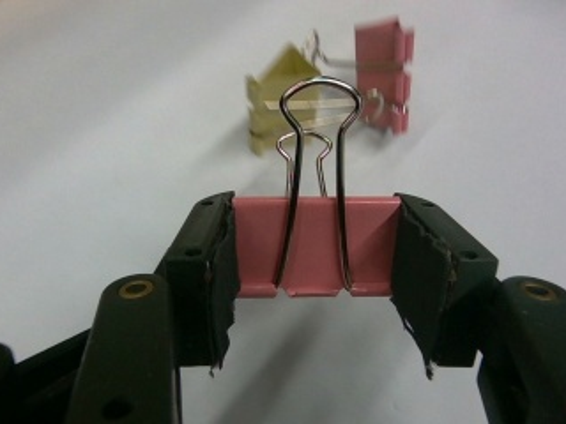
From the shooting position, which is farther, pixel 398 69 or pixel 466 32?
pixel 466 32

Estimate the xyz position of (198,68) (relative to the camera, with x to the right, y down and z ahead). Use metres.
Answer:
(-0.044, -0.075, 0.199)

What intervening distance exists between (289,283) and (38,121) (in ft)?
0.533

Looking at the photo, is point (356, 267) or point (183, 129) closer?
point (356, 267)

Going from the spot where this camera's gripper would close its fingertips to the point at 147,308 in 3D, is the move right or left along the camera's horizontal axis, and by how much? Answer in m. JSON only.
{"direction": "left", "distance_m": 0.030}

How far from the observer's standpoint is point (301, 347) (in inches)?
5.67

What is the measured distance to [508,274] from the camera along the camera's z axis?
0.158 m

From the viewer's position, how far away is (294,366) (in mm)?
141

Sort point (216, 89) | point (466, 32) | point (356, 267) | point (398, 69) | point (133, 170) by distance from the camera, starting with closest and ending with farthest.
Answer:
point (356, 267)
point (398, 69)
point (133, 170)
point (216, 89)
point (466, 32)

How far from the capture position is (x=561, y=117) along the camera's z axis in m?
0.192

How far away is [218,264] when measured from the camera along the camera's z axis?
0.245 ft

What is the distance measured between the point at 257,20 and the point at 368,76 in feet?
0.289

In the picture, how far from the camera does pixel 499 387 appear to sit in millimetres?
66

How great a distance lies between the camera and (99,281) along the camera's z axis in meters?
0.152

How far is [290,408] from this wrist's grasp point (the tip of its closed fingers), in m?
0.066

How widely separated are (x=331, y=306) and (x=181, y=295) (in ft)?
0.298

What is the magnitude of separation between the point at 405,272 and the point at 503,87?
0.534 feet

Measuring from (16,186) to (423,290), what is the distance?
0.174 m

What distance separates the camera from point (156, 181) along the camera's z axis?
17.1 centimetres

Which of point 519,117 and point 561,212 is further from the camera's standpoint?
point 519,117

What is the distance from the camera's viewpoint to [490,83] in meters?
0.200

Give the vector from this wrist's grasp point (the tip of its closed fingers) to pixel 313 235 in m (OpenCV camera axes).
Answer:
(-0.001, -0.002, -0.024)

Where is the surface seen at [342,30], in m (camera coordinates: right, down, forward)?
(0.033, -0.101, 0.214)

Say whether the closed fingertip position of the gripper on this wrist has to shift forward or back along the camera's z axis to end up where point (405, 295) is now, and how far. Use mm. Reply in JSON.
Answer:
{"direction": "back", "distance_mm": 28}

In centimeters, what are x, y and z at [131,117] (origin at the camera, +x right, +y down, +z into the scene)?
(-7.4, -4.6, 18.5)

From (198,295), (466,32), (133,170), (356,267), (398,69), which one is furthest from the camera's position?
(466,32)

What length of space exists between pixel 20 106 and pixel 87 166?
0.053m
